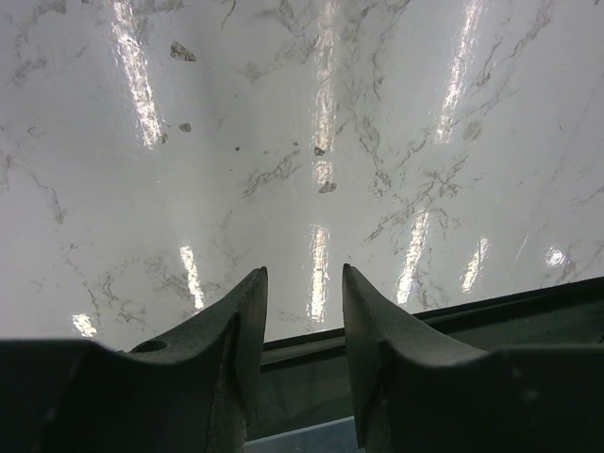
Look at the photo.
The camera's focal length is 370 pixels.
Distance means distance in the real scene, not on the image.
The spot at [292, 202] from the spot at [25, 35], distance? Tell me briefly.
Somewhere around 0.141 meters.
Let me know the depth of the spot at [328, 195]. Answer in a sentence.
That's 0.225 meters.
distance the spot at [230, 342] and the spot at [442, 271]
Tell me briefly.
Straight line: 0.251 meters.
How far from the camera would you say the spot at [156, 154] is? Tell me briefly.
About 0.183 meters.
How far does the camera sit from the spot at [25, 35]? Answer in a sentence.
The depth is 0.142 meters.
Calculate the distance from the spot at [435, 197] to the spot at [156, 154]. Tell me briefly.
Close to 0.173 meters.
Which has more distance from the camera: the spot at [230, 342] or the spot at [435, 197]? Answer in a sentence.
I think the spot at [435, 197].
